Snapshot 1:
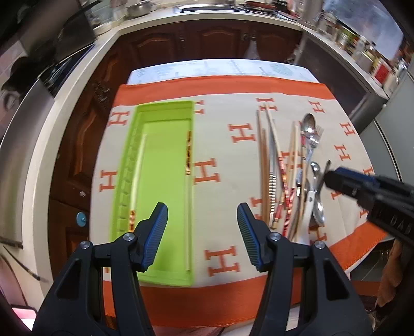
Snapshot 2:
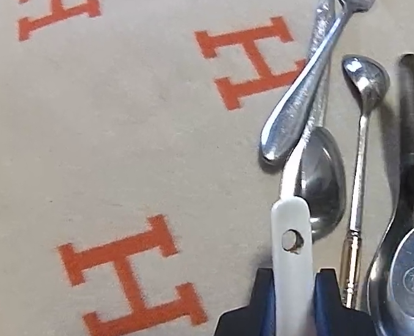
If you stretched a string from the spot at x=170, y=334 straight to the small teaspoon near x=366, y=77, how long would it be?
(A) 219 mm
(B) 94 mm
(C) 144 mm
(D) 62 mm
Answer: (C)
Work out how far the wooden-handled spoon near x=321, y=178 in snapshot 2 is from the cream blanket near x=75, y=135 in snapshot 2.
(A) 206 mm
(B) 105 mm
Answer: (B)
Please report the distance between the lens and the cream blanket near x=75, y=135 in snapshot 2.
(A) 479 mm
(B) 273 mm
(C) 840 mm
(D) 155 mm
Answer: (D)
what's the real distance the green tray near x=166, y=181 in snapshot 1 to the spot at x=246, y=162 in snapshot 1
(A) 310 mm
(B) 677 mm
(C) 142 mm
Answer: (C)
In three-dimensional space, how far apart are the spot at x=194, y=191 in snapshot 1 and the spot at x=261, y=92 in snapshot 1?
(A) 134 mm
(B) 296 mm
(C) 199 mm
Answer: (B)
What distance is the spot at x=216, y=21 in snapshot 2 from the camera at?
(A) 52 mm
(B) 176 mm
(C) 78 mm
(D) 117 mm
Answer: (B)
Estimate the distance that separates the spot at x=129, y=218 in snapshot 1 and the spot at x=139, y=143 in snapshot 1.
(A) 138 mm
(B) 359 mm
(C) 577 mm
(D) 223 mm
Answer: (A)
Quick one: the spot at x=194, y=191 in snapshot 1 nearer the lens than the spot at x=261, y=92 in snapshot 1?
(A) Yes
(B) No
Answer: (A)
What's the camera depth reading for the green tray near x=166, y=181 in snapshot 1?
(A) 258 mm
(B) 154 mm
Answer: (A)
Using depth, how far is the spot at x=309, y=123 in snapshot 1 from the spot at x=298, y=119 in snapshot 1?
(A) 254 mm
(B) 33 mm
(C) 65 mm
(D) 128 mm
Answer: (B)
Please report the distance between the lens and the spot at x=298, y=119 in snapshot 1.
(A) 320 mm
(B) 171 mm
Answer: (A)
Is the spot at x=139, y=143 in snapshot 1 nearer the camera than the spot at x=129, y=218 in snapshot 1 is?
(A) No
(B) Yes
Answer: (A)
